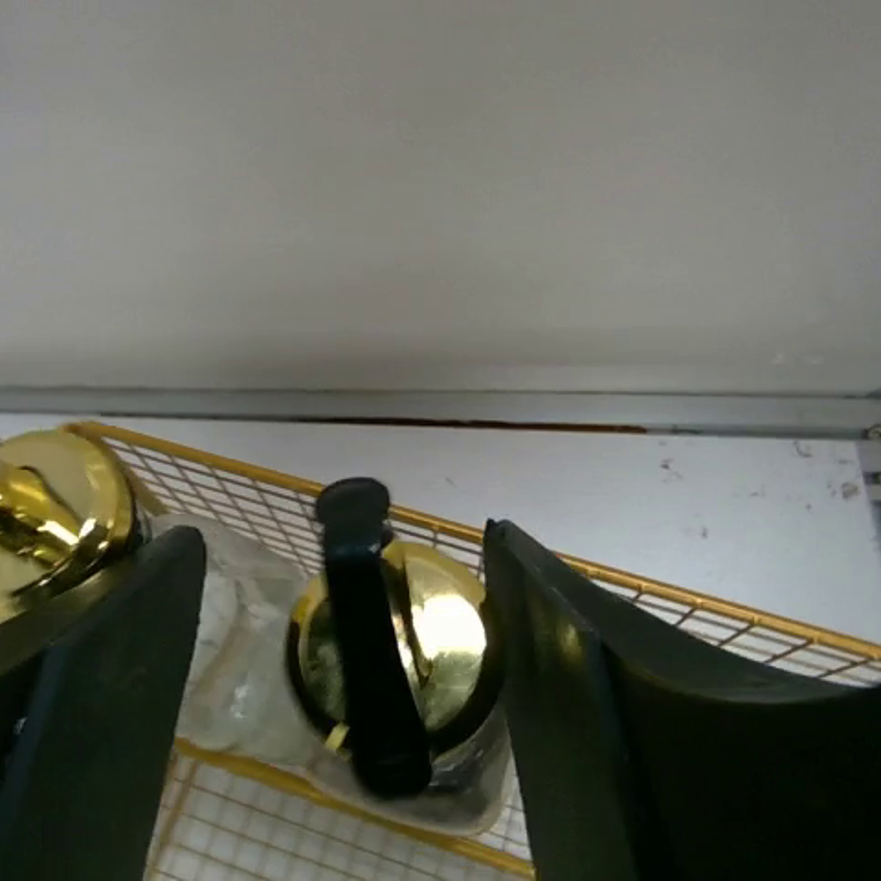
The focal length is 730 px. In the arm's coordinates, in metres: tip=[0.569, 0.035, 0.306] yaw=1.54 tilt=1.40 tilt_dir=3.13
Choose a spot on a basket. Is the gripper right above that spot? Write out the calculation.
Basket: pixel (241, 817)
Spot straight below the gripper: (412, 736)
Offset right in the image ≈ -0.089 m
Offset up in the image ≈ -0.039 m
Image right, in the arm's axes = (cos(yaw), sin(yaw)) = (cos(1.54), sin(1.54)) = (0.031, 1.000)
Image up, in the arm's axes = (-sin(yaw), cos(yaw)) = (-1.000, 0.031)
Move = offset right × image right + offset up × image up = -0.089 × (0.031, 1.000) + (-0.039) × (-1.000, 0.031) = (0.036, -0.090) m
New position = tip + move = (0.569, 0.035) + (0.036, -0.090) = (0.605, -0.055) m
Length of the move = √(0.036² + (-0.090)²) = 0.097 m
Lined up (within 0.02 m)? 0.097 ≥ 0.02, so no
